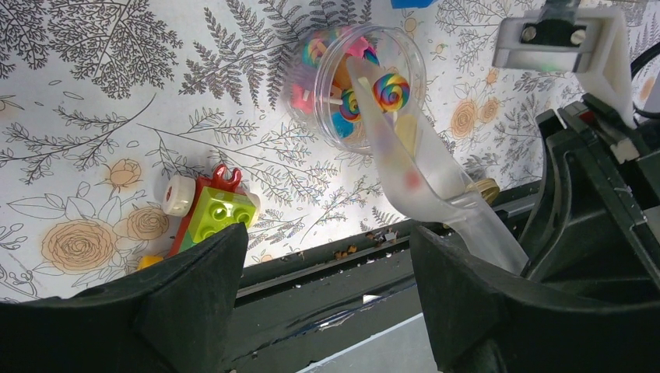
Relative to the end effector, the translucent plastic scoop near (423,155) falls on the right.
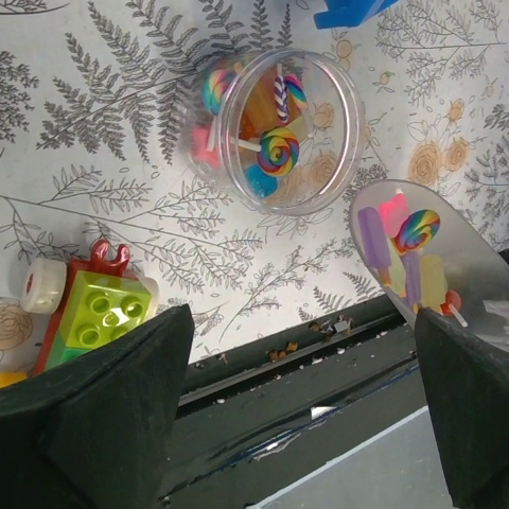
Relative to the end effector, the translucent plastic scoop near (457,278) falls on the right.
